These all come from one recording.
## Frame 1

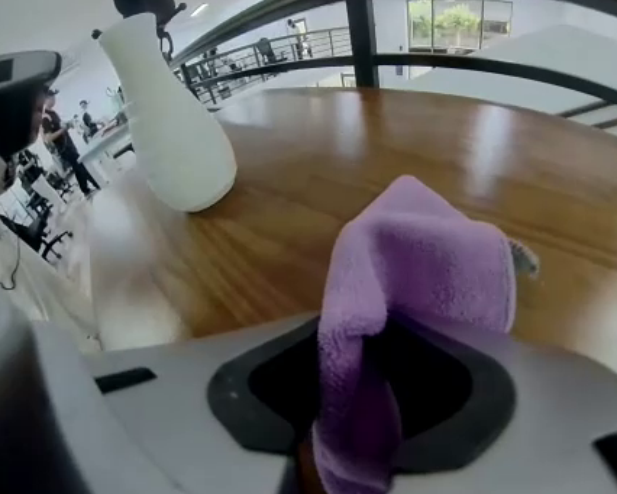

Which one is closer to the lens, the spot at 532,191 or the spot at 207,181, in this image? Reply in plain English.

That's the spot at 532,191.

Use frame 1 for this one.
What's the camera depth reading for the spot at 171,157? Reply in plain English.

Looks like 179mm.

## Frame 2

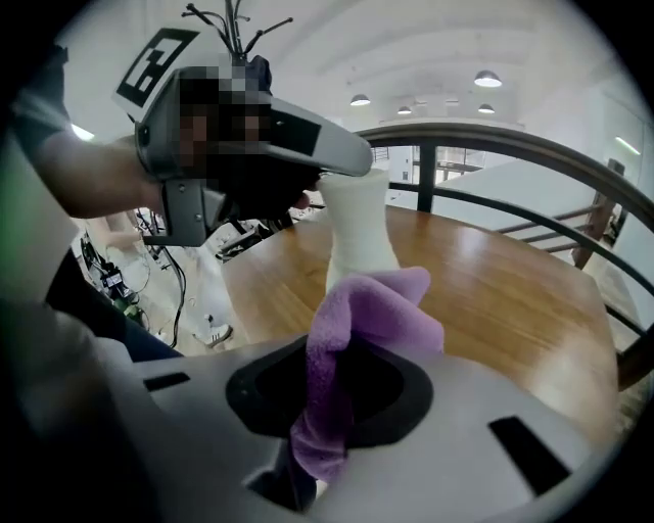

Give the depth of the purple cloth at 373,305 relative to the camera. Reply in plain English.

97mm from the camera.

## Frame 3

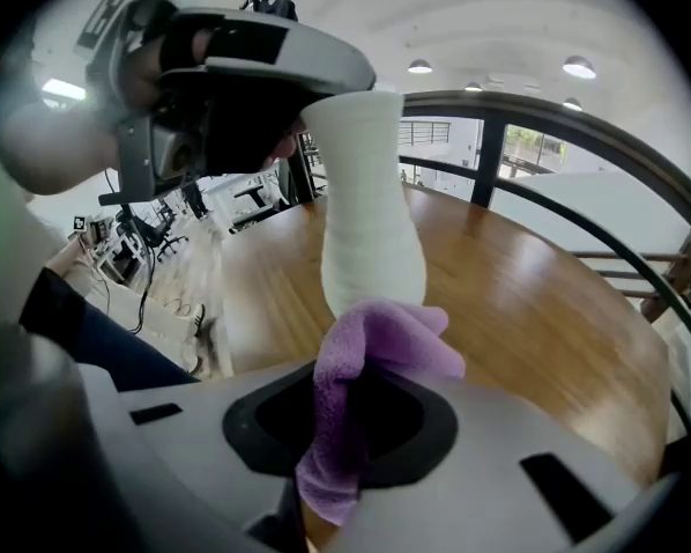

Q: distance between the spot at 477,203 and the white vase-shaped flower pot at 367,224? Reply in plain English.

Just about 543mm.

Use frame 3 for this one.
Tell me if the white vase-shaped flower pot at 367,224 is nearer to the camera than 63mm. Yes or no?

no

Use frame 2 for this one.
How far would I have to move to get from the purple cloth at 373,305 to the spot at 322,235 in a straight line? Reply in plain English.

approx 396mm

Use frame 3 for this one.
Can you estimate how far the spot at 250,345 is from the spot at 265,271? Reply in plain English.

That's roughly 148mm.

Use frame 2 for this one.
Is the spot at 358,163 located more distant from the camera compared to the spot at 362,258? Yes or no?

no

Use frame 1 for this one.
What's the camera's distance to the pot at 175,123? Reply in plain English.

About 167mm.

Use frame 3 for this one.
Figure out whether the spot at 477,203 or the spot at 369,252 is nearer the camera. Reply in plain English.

Pretty sure it's the spot at 369,252.

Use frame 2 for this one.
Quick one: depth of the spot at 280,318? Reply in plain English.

Approximately 262mm.

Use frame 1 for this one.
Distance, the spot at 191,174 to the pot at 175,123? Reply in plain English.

Best guess: 48mm.

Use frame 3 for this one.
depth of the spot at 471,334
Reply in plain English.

About 171mm.

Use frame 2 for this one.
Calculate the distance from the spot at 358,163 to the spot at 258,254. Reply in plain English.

Approximately 447mm.

